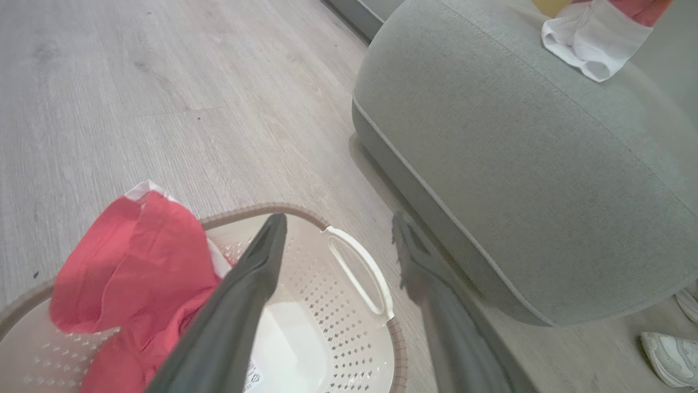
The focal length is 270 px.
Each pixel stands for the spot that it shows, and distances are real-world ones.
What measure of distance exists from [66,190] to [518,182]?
0.648m

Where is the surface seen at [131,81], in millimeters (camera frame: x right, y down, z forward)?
(-444, -220, 535)

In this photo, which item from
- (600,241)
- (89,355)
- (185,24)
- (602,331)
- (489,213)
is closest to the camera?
(89,355)

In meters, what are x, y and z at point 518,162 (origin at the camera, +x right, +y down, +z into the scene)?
(0.236, -0.034, 0.358)

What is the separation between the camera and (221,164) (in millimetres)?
495

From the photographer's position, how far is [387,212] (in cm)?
57.0

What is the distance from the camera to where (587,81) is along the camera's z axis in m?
0.328

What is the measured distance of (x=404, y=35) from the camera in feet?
1.456

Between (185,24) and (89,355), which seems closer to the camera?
(89,355)

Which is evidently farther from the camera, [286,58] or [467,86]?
[286,58]

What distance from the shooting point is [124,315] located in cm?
21.9

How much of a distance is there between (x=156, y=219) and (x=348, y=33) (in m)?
1.090

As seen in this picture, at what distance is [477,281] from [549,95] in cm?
32.2

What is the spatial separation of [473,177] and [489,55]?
6.82 inches

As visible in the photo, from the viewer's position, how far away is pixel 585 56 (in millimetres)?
341

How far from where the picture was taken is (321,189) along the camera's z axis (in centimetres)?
54.4

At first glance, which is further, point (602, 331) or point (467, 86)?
point (602, 331)

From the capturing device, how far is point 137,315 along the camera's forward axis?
0.748ft

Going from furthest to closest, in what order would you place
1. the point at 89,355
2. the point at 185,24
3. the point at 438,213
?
1. the point at 185,24
2. the point at 438,213
3. the point at 89,355

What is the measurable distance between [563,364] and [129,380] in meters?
0.708

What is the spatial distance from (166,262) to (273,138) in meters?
0.388

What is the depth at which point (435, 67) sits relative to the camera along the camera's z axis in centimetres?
41.1

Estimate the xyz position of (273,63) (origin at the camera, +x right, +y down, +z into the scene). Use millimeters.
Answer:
(-209, -357, 760)
